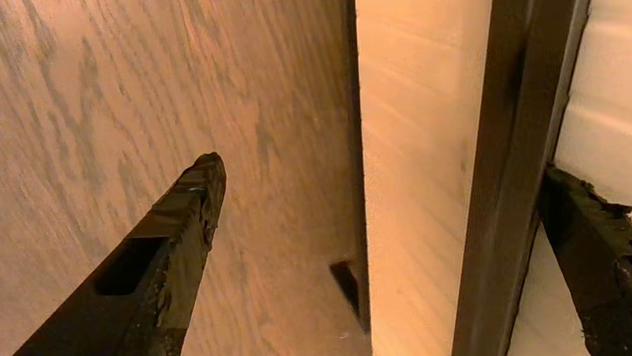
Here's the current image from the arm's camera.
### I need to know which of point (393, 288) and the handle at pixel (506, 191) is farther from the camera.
Point (393, 288), by depth.

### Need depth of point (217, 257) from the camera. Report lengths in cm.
42.3 cm.

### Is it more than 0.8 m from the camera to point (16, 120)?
no

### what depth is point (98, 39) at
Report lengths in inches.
I'd estimate 12.2 in.

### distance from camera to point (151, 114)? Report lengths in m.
0.345 m, roughly.

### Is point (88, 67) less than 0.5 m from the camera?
yes

